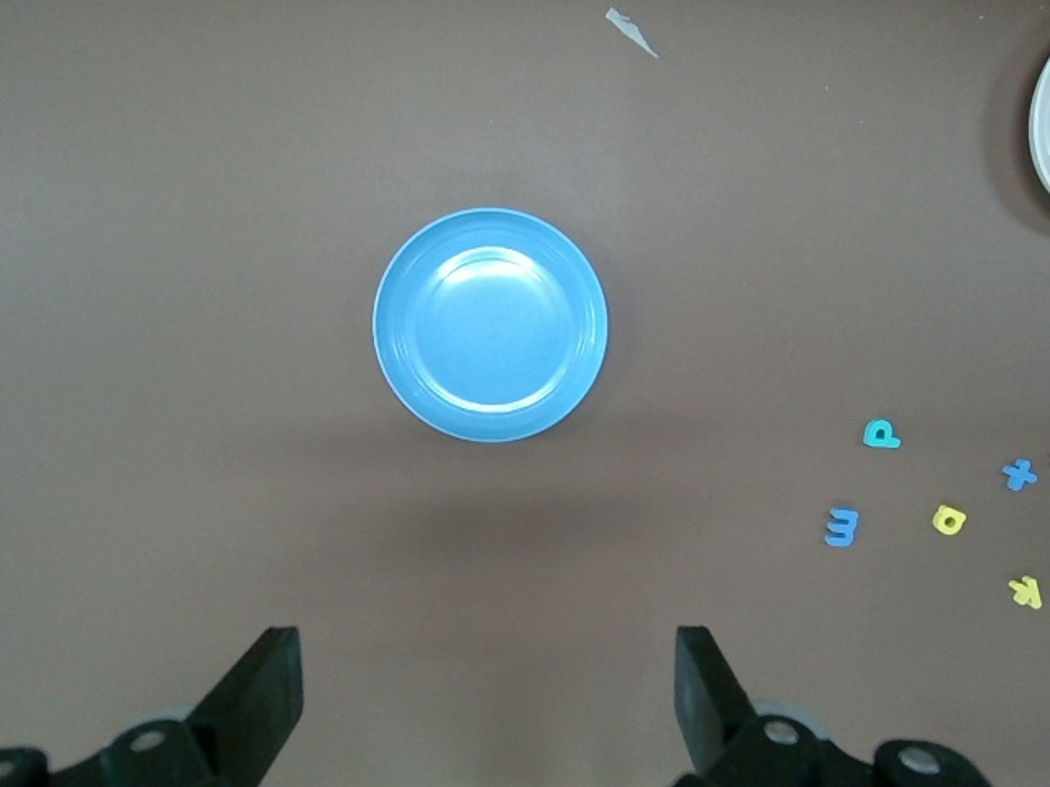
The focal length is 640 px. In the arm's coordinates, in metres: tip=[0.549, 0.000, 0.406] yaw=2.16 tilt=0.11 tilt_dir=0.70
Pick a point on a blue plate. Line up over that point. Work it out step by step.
Blue plate: at (489, 320)
Where the gripper would land: (512, 380)
Error right in the picture ~ -0.018 m
Error up in the picture ~ 0.053 m
Picture right, in the arm's axes = (cos(yaw), sin(yaw)) = (cos(2.16), sin(2.16)) = (-0.556, 0.831)
Picture up, in the arm's axes = (-sin(yaw), cos(yaw)) = (-0.831, -0.556)
Move = error right * picture right + error up * picture up = -0.018 * (-0.556, 0.831) + 0.053 * (-0.831, -0.556) = (-0.034, -0.044) m
Goal = tip + move = (0.549, 0.000) + (-0.034, -0.044) = (0.515, -0.044) m
Distance to move = sqrt((-0.034)**2 + (-0.044)**2) = 0.056 m
Lined up already (within 0.02 m)? 0.056 >= 0.02, so no
